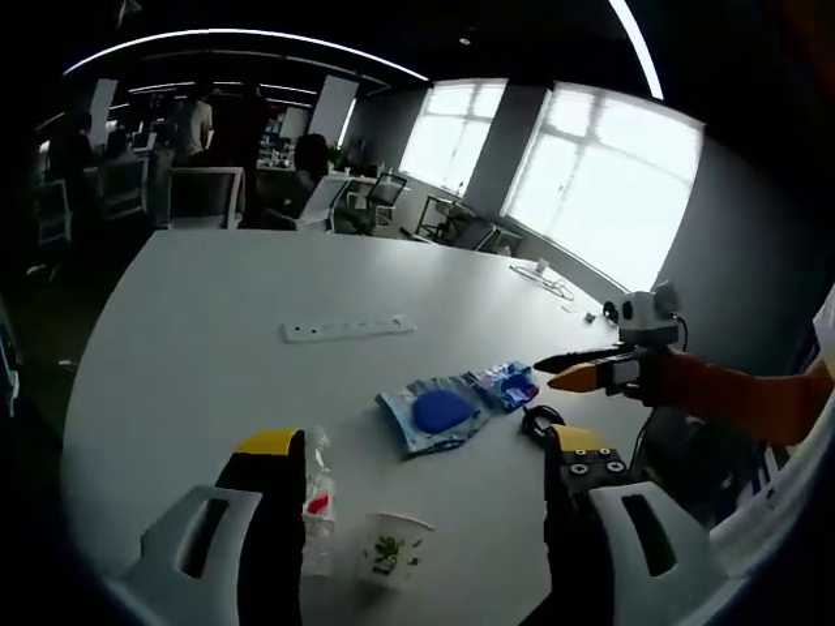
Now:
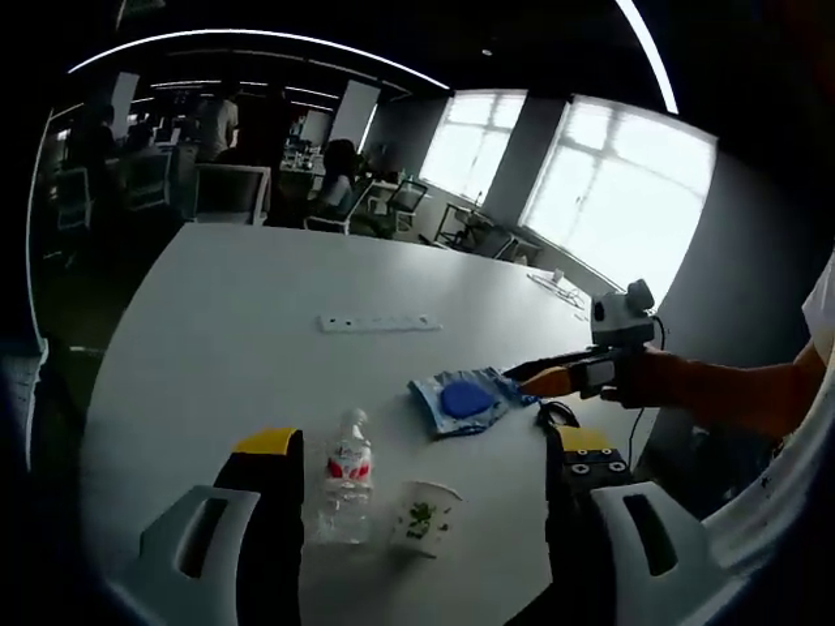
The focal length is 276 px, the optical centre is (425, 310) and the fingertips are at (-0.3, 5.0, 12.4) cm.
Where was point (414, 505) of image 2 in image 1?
[379, 539]
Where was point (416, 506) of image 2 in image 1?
[382, 541]
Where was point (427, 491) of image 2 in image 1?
[393, 523]
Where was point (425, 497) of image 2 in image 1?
[392, 531]
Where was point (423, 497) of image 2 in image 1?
[389, 531]
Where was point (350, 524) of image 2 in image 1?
[313, 556]
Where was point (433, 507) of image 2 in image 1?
[401, 542]
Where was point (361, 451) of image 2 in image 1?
[320, 480]
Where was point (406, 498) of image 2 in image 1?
[371, 531]
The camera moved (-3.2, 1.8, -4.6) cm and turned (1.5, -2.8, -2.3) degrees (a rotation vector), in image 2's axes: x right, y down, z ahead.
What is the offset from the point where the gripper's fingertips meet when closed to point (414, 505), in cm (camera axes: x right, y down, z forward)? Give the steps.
Match in image 1: (379, 539)
Lens distortion: too large to triangulate
Depth by eye ≈ 23.7 cm
Right of the camera ≈ -1.2 cm
Down from the camera ≈ 20.4 cm
Offset = (right, down, depth) − fingertips = (-1.2, 20.4, 23.7) − (-0.3, 5.0, 12.4) = (-0.9, 15.4, 11.3) cm
Between the fingers? no
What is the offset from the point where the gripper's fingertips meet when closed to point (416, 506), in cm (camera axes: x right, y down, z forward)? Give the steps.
Match in image 1: (382, 541)
Lens distortion: too large to triangulate
Depth by eye ≈ 23.6 cm
Right of the camera ≈ -0.9 cm
Down from the camera ≈ 20.5 cm
Offset = (right, down, depth) − fingertips = (-0.9, 20.5, 23.6) − (-0.3, 5.0, 12.4) = (-0.6, 15.5, 11.2) cm
Between the fingers? no
